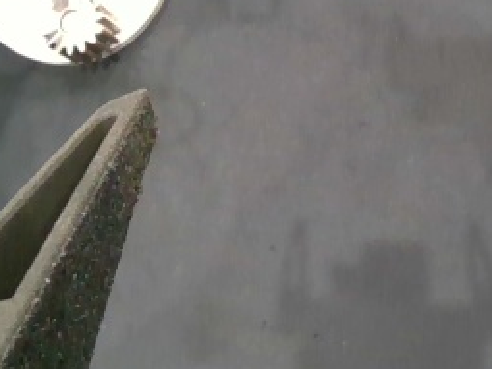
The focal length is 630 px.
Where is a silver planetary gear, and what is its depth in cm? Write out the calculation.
Pixel: (83, 37)
Edges: (54, 11), (113, 48)
Span in the image = √((113 − 54)² + (48 − 11)²) = 70 px
Real span ≈ 4.5 cm
Depth = focal length × real span ÷ span in the image = 630 × 4.5 ÷ 70 = 40.5 cm
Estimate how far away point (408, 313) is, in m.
0.374
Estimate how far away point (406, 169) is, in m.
0.386
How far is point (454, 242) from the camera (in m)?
0.378
